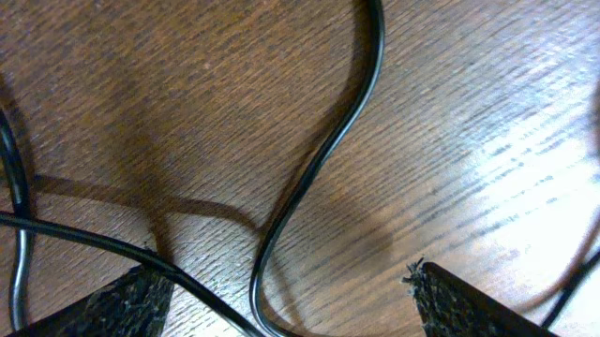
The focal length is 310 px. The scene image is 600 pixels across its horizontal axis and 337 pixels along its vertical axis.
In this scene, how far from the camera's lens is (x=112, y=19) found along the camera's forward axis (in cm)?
6.9

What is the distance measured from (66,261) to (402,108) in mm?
110

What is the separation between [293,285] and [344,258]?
0.020 m

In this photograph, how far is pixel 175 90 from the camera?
76 millimetres

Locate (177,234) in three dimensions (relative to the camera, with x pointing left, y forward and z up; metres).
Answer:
(0.037, 0.092, -0.020)

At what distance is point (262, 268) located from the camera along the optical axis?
0.097 m

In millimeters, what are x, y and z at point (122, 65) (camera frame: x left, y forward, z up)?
(43, 73, 25)

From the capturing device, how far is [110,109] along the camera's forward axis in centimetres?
7.6

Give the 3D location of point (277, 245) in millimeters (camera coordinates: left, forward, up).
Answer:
(8, 96, -24)

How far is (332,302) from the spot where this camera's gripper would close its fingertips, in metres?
0.022

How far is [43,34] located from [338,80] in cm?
7.0

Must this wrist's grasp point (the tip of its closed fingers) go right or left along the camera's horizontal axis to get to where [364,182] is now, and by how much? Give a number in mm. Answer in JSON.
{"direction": "right", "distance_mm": 20}

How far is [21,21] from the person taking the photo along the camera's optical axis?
0.222 feet

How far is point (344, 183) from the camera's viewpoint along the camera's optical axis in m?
0.090

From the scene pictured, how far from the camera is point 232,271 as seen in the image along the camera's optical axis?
0.323 ft

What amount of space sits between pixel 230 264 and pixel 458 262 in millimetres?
78

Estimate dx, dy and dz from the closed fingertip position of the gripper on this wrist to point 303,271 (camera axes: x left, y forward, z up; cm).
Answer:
(-0.2, 0.6, 0.0)

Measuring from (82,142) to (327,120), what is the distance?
65mm

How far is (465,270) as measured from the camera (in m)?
0.107

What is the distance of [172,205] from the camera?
8.8 centimetres

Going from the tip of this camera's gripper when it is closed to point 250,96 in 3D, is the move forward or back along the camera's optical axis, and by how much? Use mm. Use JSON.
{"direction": "back", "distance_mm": 17}

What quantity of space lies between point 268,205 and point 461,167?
0.193 ft
